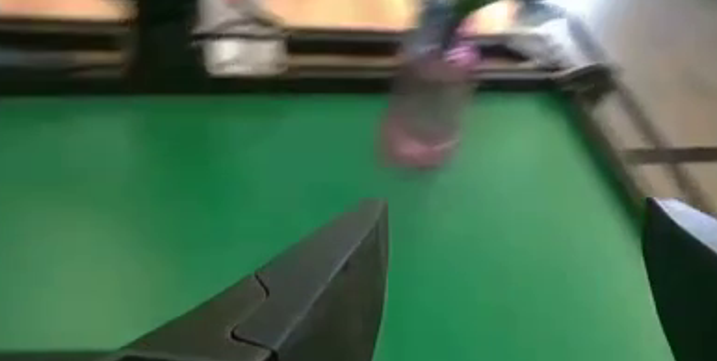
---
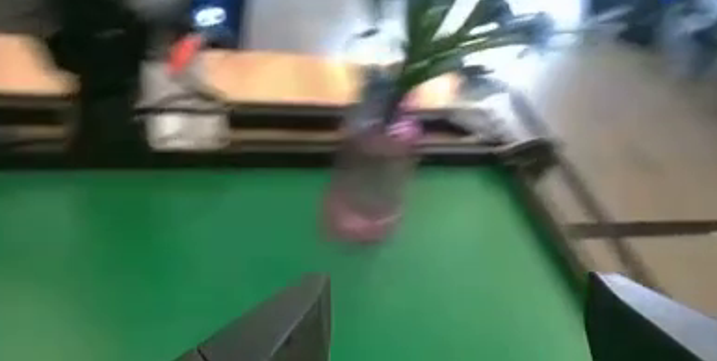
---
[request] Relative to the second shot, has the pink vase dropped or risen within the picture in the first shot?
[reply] risen
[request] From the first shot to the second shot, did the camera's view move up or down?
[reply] up
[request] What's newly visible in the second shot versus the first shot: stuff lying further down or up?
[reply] up
